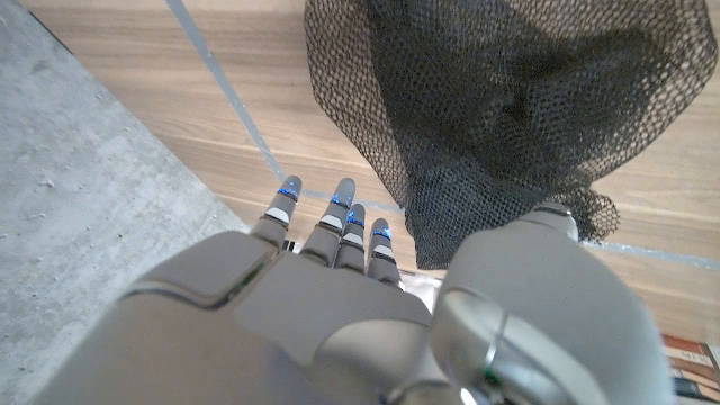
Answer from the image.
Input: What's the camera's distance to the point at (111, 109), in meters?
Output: 0.361
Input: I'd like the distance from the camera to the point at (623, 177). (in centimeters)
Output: 23.4
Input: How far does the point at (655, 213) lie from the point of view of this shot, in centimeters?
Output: 25.9
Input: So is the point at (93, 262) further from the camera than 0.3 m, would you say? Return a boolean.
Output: True
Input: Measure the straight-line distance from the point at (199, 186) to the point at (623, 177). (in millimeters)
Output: 649
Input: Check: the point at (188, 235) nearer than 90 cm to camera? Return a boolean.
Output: True
